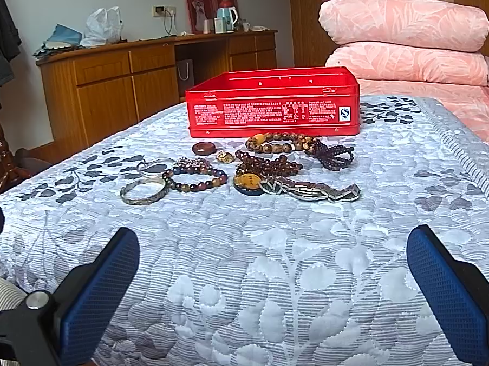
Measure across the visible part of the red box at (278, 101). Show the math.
Actual span ≈ 23.6 cm
Endpoints: (187, 103), (358, 101)
Span in pixels = sqrt((358 - 187)^2 + (103 - 101)^2) = 171 px
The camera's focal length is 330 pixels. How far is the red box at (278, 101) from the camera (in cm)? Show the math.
Depth = focal length * actual span / span in pixels = 330 * 23.6 / 171 = 45.5 cm
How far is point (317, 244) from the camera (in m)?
0.209
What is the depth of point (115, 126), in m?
1.755
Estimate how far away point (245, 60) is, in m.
2.843
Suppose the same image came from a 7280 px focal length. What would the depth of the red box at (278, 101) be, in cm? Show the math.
Depth = focal length * actual span / span in pixels = 7280 * 23.6 / 171 = 1004.7 cm
